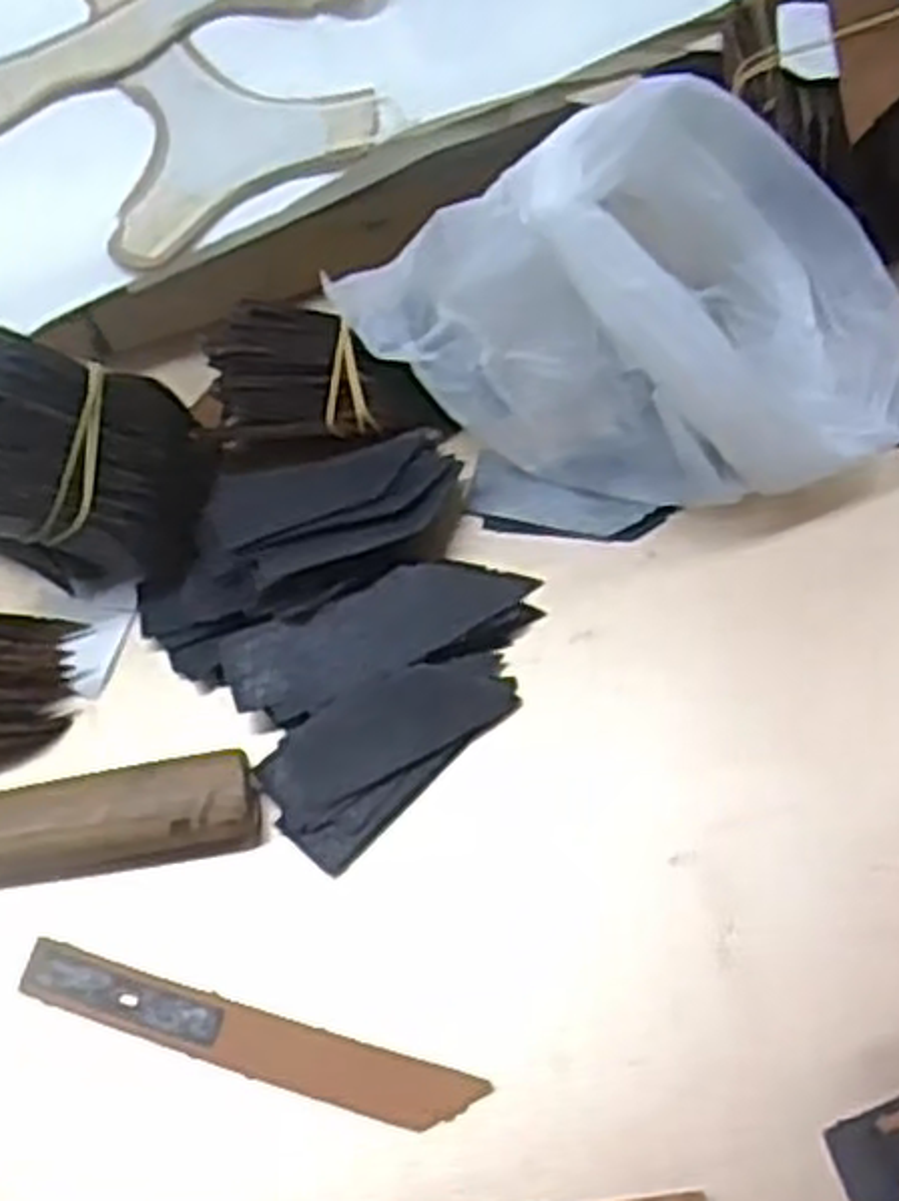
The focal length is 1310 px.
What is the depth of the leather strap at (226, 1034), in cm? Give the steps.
Opposite edges: (24, 969), (466, 1111)
Real size ≈ 12.1 cm
Apparent size = √((466 - 24)² + (1111 - 969)²) = 464 px
Depth = focal length · real size / apparent size = 1310 · 12.1 / 464 = 34.2 cm
